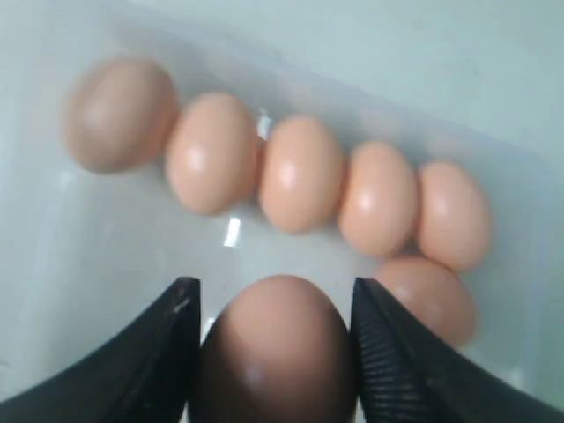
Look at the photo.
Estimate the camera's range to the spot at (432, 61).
approx. 27.0 cm
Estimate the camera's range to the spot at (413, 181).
approx. 21.7 cm
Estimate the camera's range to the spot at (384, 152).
approx. 21.8 cm
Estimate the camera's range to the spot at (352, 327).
approx. 11.7 cm
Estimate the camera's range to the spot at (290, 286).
approx. 11.0 cm
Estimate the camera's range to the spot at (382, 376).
approx. 9.3 cm
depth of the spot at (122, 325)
approx. 21.9 cm
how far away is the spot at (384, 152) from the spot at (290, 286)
approx. 12.6 cm
